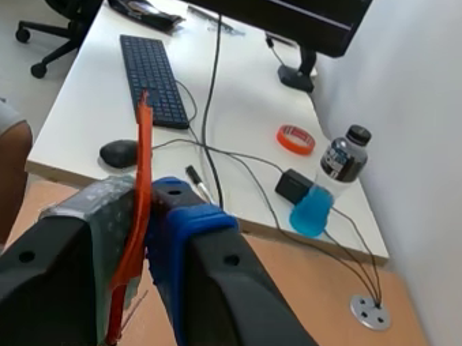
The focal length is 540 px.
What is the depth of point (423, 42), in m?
1.111
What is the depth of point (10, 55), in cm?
242.7
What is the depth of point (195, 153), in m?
1.056
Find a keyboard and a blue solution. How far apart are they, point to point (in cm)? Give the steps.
Keyboard: at (147, 66), depth ≈ 125.0 cm
Blue solution: at (311, 213), depth ≈ 96.3 cm
Difference across the image ≈ 46.0 cm
Depth difference = 125.0 - 96.3 = 28.7 cm
Total distance = √(difference across the image² + depth difference²) = √(46.0² + 28.7²) = 54.2 cm
